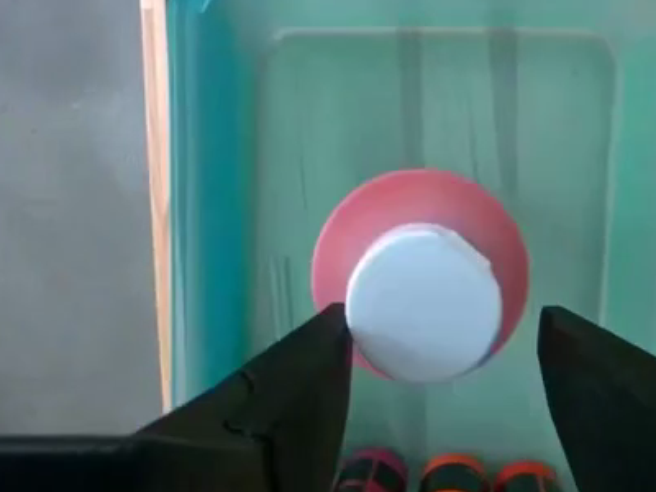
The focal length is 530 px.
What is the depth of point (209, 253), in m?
0.228
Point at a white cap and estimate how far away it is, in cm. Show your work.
Location: (422, 300)
Edge pixels: (423, 223), (423, 381)
Size in pixels = 381 - 223 = 158 px
Actual size ~ 2.8 cm
Depth = focal length * actual size / size in pixels = 530 * 2.8 / 158 = 9.4 cm
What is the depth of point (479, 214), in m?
0.116
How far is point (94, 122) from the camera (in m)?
1.161
